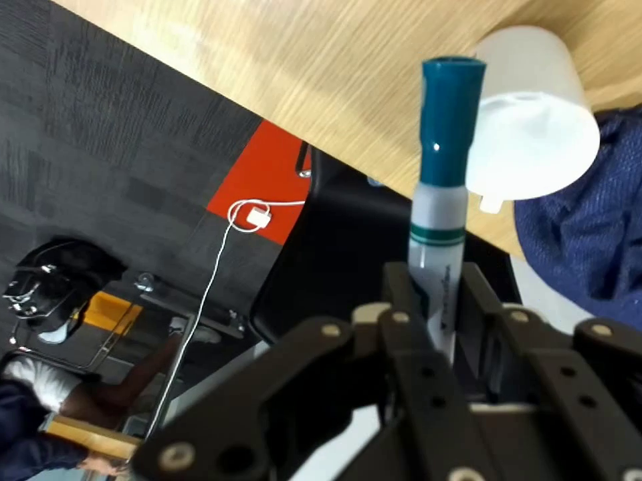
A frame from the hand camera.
Question: depth from camera for the point at (624, 297)
Options: 66.9 centimetres | 103.9 centimetres | 43.1 centimetres | 161.3 centimetres
Answer: 43.1 centimetres

Question: distance camera the cup located at (533, 134)
Options: 14.5 centimetres | 61.5 centimetres | 29.9 centimetres
Answer: 29.9 centimetres

Question: Of the point at (264, 28) and the point at (453, 264), which has the smaller depth?
Options: the point at (453, 264) | the point at (264, 28)
Answer: the point at (453, 264)

Question: Give the depth of the point at (196, 84) relative to the camera.
Options: 771.9 centimetres | 247.5 centimetres | 140.1 centimetres | 437.1 centimetres
Answer: 140.1 centimetres

Question: What's nearer the camera in this picture, the point at (36, 399) or the point at (102, 159)?
Options: the point at (36, 399) | the point at (102, 159)
Answer: the point at (102, 159)

Question: What's the camera depth reading for the point at (45, 427)?
Options: 417.6 centimetres | 218.7 centimetres
Answer: 218.7 centimetres

